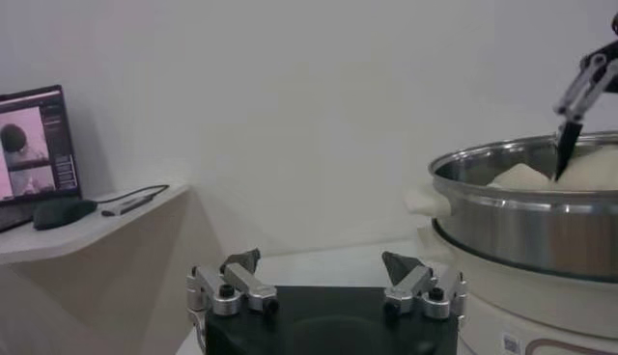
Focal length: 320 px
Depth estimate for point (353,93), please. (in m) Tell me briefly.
The camera sees point (353,93) at a depth of 0.646 m.
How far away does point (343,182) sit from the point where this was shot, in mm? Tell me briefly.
The distance from the camera to point (343,182) is 688 mm.
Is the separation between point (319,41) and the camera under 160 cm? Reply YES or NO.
YES
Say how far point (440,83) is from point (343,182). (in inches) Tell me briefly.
As the crow flies, point (440,83) to point (343,182) is 11.0 in.
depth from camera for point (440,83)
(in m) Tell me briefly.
From the viewpoint of this photo, point (440,83) is 0.623 m away.
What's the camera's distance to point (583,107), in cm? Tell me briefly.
Relative to the camera, point (583,107) sits at a depth of 29.7 cm.
